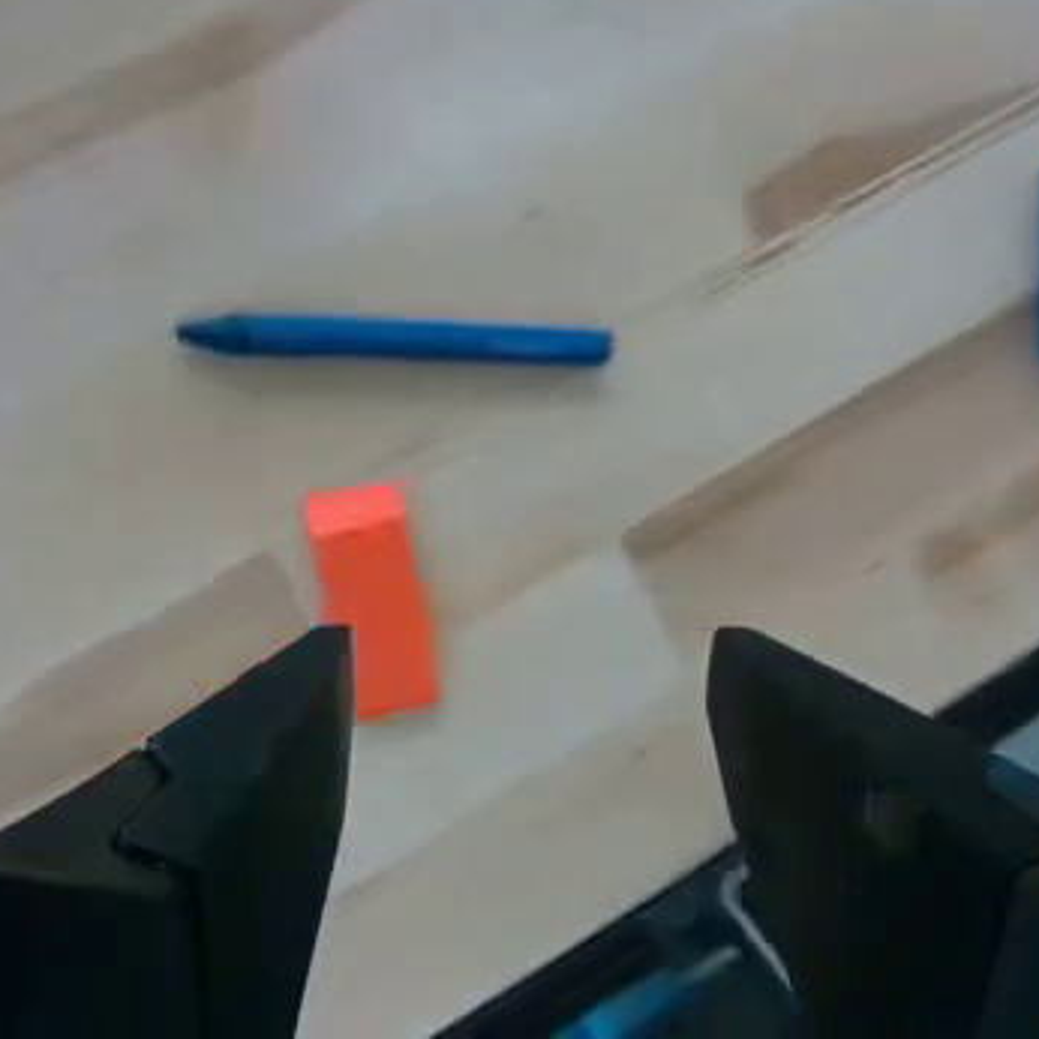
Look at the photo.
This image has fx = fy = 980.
Q1. Going from the dark blue pen seen at <235, 334> to the orange eraser seen at <355, 517>, what are the camera-frame left/right, up/down and forward/back distances? Answer in centimetres. Roughly is fine.
A1. right by 2; down by 4; forward by 2

Q2. Is the orange eraser seen at <355, 517> under 5 centimeters wide? Write 1 for yes and 0 for no.
A2. 1

